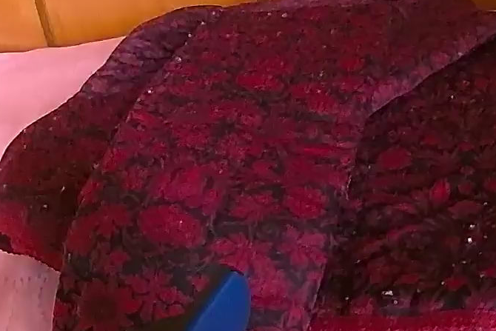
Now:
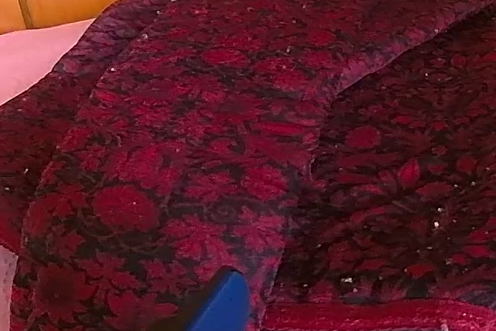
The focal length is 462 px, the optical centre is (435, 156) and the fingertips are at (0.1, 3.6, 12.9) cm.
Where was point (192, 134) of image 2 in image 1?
[234, 156]
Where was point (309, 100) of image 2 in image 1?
[344, 123]
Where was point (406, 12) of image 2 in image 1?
[429, 36]
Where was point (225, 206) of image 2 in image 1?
[269, 225]
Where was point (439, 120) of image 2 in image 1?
[466, 141]
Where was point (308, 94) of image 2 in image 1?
[342, 117]
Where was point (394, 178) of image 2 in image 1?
[425, 197]
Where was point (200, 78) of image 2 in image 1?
[237, 101]
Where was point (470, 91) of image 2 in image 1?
[494, 113]
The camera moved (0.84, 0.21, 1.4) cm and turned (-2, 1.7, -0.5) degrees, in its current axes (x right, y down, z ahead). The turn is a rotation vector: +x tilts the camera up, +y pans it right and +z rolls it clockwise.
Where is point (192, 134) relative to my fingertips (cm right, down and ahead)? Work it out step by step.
Match in image 1: (234, 156)
Lens distortion: too large to triangulate
Estimated depth ≈ 20.2 cm
Right of the camera ≈ -11.8 cm
Down from the camera ≈ -1.1 cm
From the fingertips = (right, down, depth) - fingertips = (-11.8, -1.1, 20.2) - (0.1, 3.6, 12.9) = (-11.9, -4.7, 7.3) cm
Would the fingertips close on that exact spot? no
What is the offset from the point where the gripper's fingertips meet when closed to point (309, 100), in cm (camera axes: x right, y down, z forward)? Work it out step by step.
Match in image 1: (344, 123)
Lens distortion: too large to triangulate
Estimated depth ≈ 24.3 cm
Right of the camera ≈ -6.8 cm
Down from the camera ≈ -3.0 cm
From the fingertips = (right, down, depth) - fingertips = (-6.8, -3.0, 24.3) - (0.1, 3.6, 12.9) = (-6.9, -6.6, 11.4) cm
Would the fingertips close on that exact spot? no
